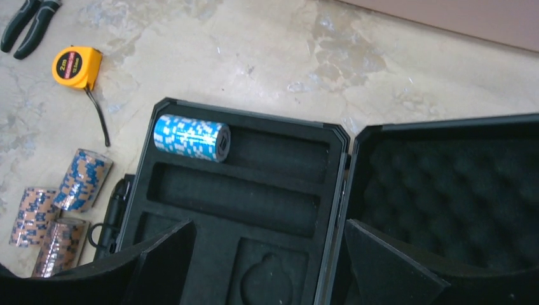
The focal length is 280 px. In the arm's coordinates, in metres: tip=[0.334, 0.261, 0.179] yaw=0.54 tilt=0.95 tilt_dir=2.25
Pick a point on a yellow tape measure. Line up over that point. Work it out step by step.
Yellow tape measure: at (77, 61)
Going straight down, the gripper lands at: (294, 218)
Error right in the picture: about -0.285 m
Error up in the picture: about 0.203 m
Picture right, in the arm's axes = (cos(yaw), sin(yaw)) = (cos(0.54), sin(0.54)) = (0.858, 0.514)
Picture up, in the arm's axes = (-sin(yaw), cos(yaw)) = (-0.514, 0.858)
Move = error right * picture right + error up * picture up = -0.285 * (0.858, 0.514) + 0.203 * (-0.514, 0.858) = (-0.349, 0.028) m
New position = tip + move = (0.334, 0.261) + (-0.349, 0.028) = (-0.015, 0.289) m
Distance to move = sqrt((-0.349)^2 + 0.028^2) = 0.350 m
Lined up already (within 0.02 m)? 0.350 >= 0.02, so no
